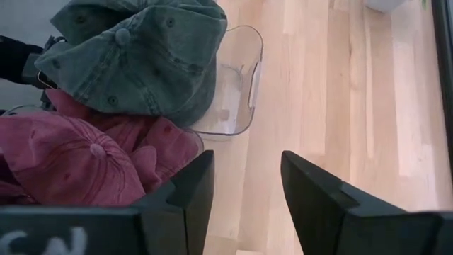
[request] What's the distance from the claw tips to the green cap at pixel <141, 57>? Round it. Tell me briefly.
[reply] 20cm from the fingertips.
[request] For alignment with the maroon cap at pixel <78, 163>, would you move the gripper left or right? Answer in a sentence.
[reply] It's left for the maroon cap at pixel <78, 163>.
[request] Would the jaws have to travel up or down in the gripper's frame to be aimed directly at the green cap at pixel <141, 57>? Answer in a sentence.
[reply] It's up in the gripper's frame.
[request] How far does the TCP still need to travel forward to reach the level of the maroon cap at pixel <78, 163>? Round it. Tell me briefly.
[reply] Around 11cm forward.
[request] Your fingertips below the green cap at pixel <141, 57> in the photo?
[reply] Yes.
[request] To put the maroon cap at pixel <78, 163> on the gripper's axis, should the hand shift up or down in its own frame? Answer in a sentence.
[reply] It's down.
